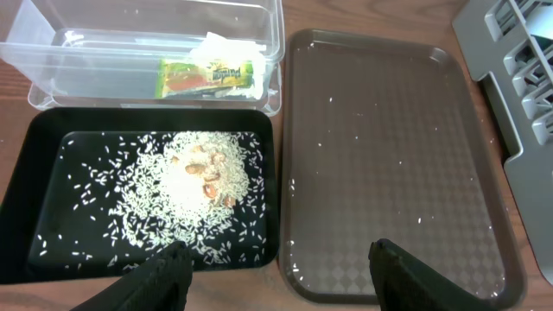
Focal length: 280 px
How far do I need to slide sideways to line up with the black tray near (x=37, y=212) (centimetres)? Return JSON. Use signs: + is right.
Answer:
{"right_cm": -26.1}
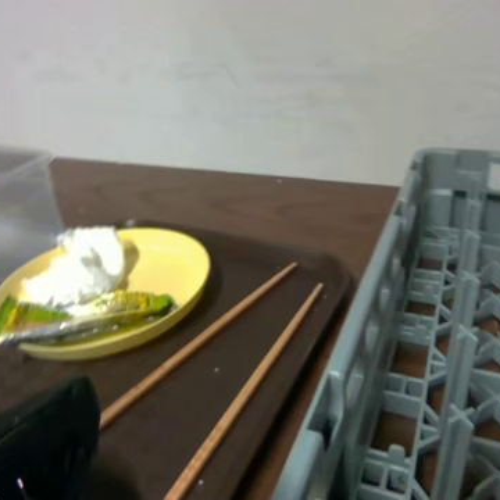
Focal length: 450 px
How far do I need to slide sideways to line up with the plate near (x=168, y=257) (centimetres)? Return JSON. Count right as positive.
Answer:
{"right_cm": -14.5}
